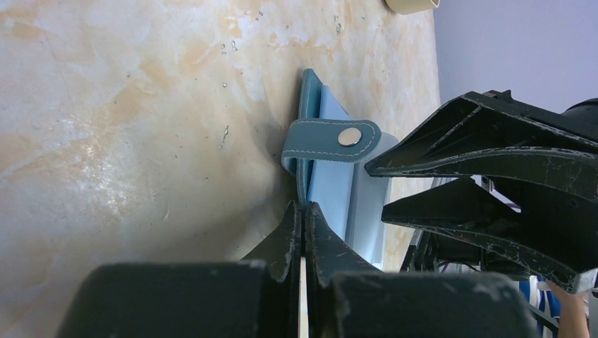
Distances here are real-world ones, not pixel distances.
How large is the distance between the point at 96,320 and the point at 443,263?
510 millimetres

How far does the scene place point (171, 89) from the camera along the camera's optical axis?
106 mm

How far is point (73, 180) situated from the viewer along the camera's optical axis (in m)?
0.081

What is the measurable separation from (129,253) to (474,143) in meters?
0.187

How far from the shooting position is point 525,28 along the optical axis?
56.8 cm

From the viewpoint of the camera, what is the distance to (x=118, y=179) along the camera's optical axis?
0.091 m

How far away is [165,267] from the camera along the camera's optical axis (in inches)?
1.32

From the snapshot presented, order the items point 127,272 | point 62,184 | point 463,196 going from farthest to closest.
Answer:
point 463,196 → point 62,184 → point 127,272

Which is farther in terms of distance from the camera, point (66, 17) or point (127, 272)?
point (66, 17)

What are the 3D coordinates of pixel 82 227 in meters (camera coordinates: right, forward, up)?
(-0.061, 0.083, -0.016)

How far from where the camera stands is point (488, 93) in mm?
201

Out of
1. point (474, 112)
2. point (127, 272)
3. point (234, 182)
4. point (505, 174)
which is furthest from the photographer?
point (474, 112)

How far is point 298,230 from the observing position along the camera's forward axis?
10.6cm

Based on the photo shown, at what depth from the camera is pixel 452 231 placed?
7.94 inches

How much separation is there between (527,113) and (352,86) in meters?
0.118

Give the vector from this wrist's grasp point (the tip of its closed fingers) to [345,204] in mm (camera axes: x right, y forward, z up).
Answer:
(26, 46, -3)

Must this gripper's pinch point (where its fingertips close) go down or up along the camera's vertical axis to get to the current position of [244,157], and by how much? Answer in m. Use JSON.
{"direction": "up", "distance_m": 0.025}

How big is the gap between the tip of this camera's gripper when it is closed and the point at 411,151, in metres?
0.093

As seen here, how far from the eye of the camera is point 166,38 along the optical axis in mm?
105

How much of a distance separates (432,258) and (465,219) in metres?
0.286

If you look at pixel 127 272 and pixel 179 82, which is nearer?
pixel 127 272

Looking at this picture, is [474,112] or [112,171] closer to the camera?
[112,171]

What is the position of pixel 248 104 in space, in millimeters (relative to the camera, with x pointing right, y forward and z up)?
(-25, 140, 30)

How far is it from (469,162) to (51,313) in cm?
18.7

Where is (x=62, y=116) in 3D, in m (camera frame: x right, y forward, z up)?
(-0.064, 0.079, 0.014)

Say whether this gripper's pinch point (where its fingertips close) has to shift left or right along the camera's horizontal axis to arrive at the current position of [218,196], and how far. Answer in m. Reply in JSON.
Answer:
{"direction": "left", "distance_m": 0.035}
